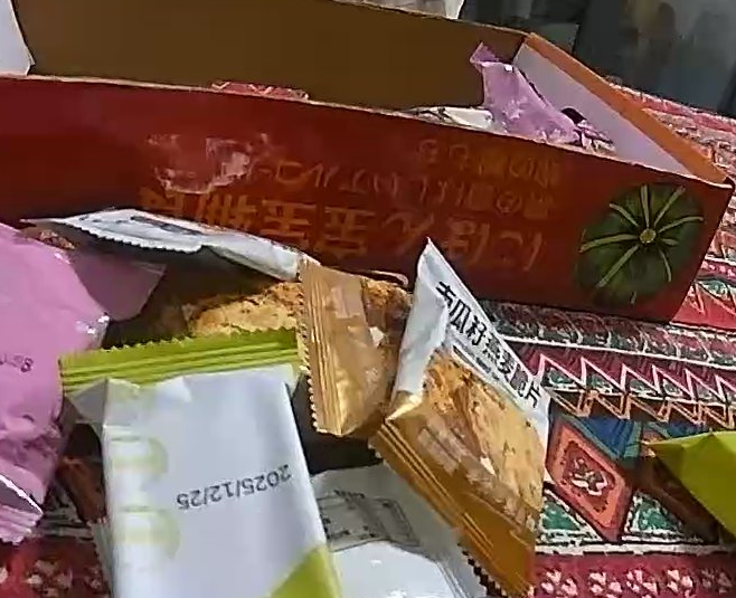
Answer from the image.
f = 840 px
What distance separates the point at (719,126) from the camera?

About 31.4 inches

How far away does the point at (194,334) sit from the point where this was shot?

About 8.4 inches

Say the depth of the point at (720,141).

About 29.2 inches

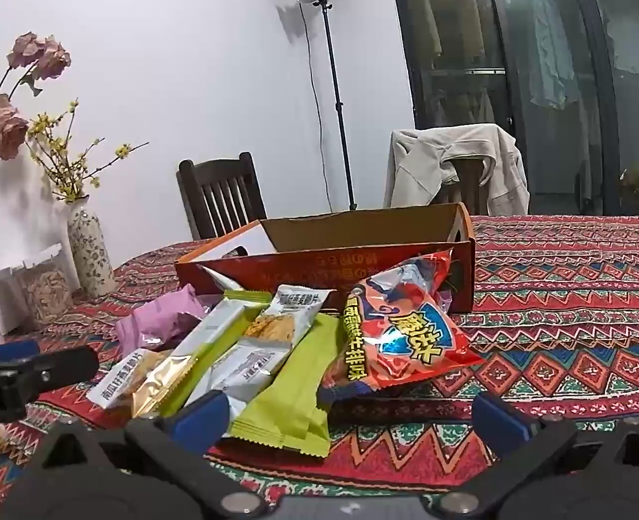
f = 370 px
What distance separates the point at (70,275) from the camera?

About 26.2 inches

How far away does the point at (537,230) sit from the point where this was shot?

About 22.6 inches

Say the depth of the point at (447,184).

About 52.5 inches

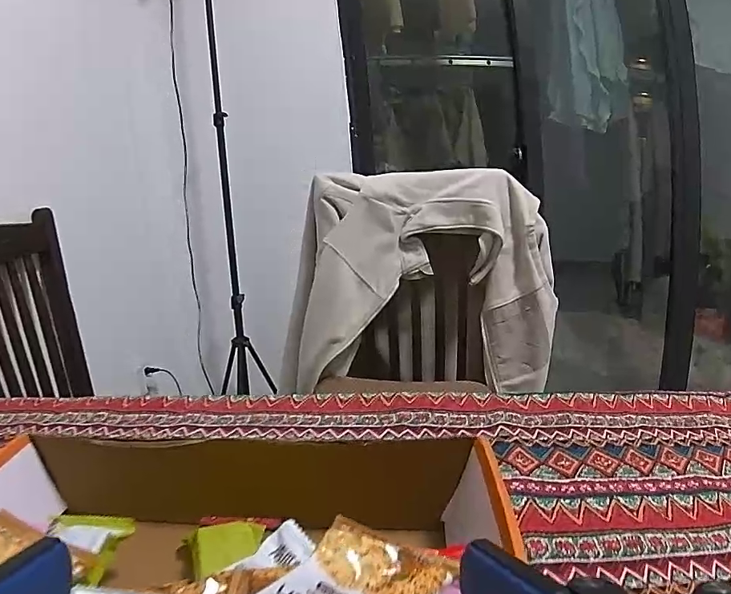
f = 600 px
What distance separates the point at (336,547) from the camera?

About 8.7 inches

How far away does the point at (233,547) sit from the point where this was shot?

About 12.2 inches

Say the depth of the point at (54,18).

About 44.4 inches

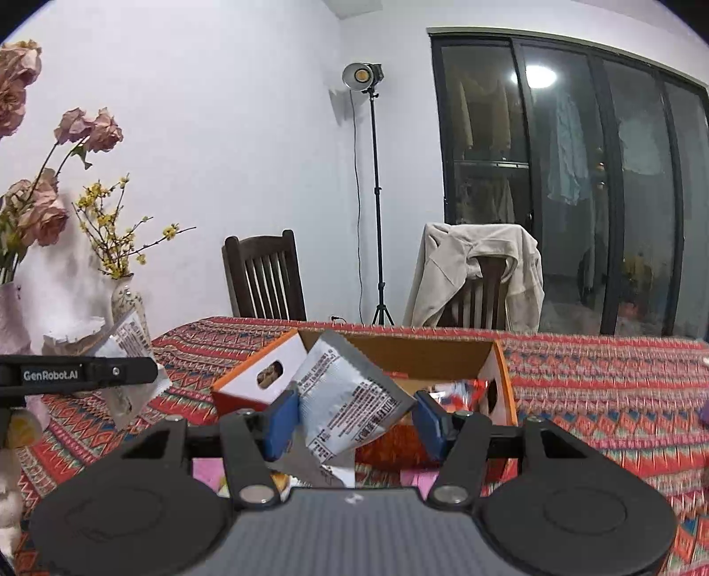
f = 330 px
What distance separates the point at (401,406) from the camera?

About 5.0 inches

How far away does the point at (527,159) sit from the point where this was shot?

About 67.0 inches

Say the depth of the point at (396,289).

About 76.6 inches

